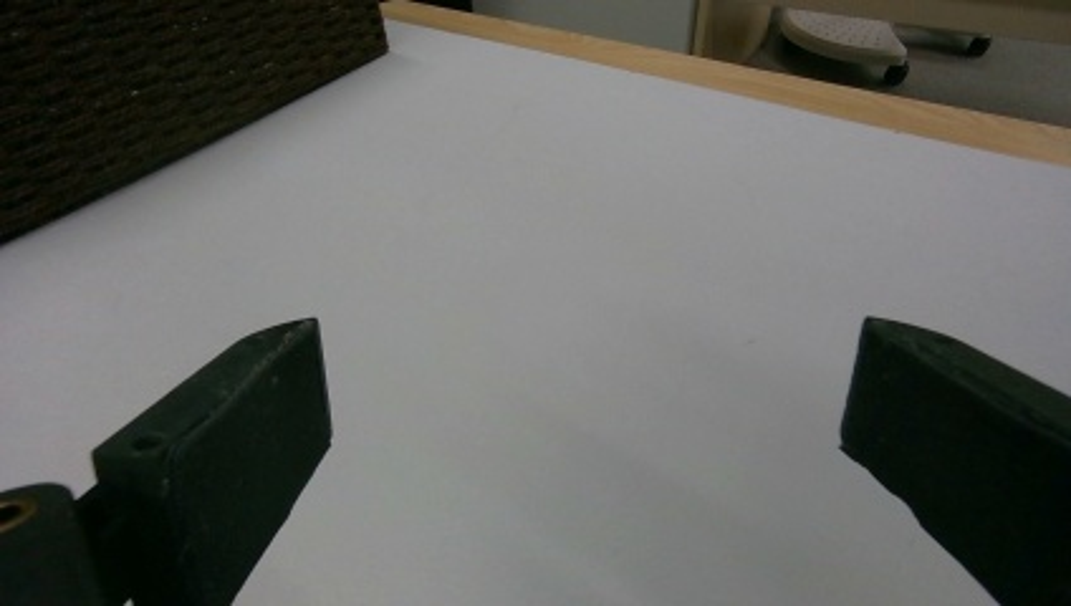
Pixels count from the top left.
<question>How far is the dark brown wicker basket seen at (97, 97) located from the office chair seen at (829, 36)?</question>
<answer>Just about 71.5 inches.</answer>
